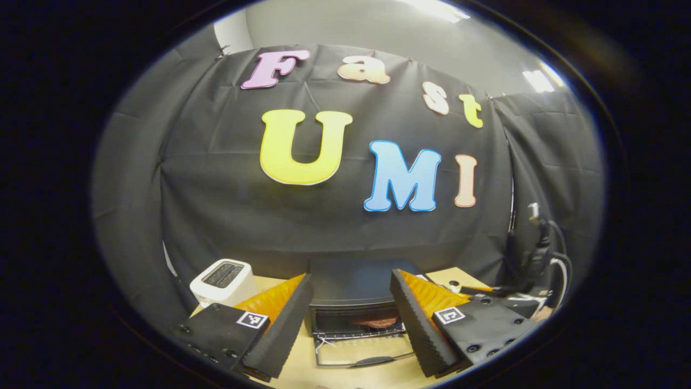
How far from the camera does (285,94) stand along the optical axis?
566 mm

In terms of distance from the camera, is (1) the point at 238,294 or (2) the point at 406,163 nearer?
(1) the point at 238,294

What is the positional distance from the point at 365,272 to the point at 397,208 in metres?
0.340

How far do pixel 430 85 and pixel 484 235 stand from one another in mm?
1083

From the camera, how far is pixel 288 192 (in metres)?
0.599

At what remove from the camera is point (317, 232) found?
643 mm

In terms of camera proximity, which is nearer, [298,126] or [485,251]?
[298,126]

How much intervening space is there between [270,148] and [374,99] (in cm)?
49.5

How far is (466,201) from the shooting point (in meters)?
0.772

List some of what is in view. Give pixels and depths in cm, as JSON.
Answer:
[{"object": "black electric oven", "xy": [351, 278], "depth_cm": 41.9}]

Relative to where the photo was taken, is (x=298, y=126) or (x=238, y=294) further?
(x=298, y=126)

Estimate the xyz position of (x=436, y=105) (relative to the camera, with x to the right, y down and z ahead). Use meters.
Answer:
(0.471, -0.557, 0.691)

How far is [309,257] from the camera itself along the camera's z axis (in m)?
0.654

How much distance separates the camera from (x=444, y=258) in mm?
788

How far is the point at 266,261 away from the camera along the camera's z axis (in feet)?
2.076

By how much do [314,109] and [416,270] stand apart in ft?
2.474

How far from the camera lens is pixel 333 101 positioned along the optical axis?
23.87 inches

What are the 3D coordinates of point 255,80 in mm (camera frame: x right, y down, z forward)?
(-423, -620, 532)
